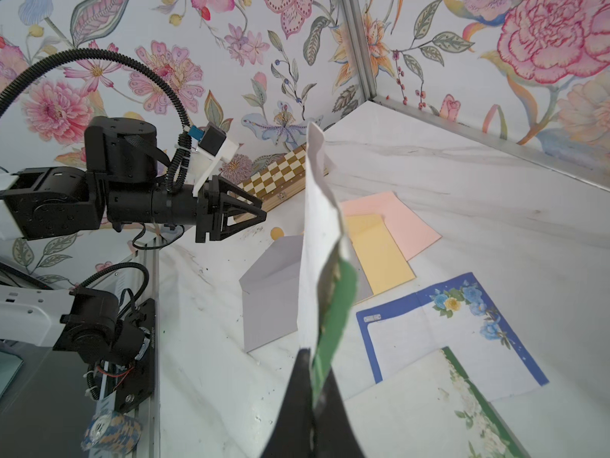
Which is at a greater distance from the camera, the spot at (537, 66) or the spot at (36, 379)?

The spot at (36, 379)

Depth reading at the spot at (113, 258) (cm)?

Roughly 73.9 centimeters

How far is the spot at (506, 124) from me, looking through this camera (cm)?

Roughly 45.8 centimeters

Could you estimate how far the spot at (411, 298) is from the camera (cm)?

Roughly 36.0 centimeters

Is the camera more than 60 centimeters away from the spot at (366, 302)? Answer yes or no.

No

Say whether the spot at (288, 99) is located less than 100 centimeters from the camera that shot this. Answer yes or no.

Yes

